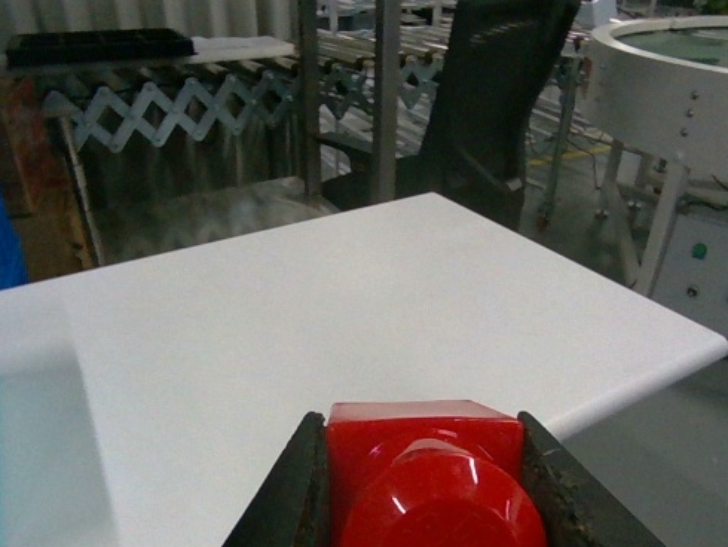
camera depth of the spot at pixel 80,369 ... 54.1 cm.
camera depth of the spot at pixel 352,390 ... 52.9 cm.
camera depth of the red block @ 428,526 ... 7.0 cm.
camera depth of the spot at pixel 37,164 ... 120.5 cm.
